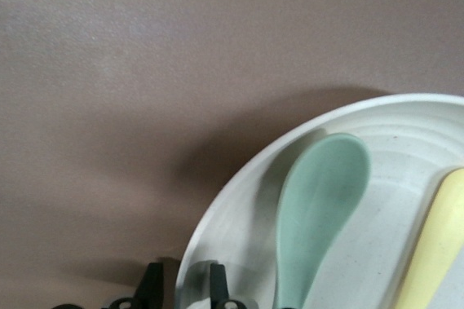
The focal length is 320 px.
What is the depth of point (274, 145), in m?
0.140
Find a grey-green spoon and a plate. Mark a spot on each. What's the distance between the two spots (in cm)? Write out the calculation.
Grey-green spoon: pixel (325, 184), depth ≈ 14.5 cm
Plate: pixel (412, 133), depth ≈ 15.0 cm
Difference in the image plane ≈ 5.0 cm
Depth difference = 15.0 - 14.5 = 0.5 cm
Distance = √(difference in the image plane² + depth difference²) = √(5.0² + 0.5²) = 5.0 cm
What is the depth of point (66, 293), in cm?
16.4
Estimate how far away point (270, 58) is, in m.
0.143
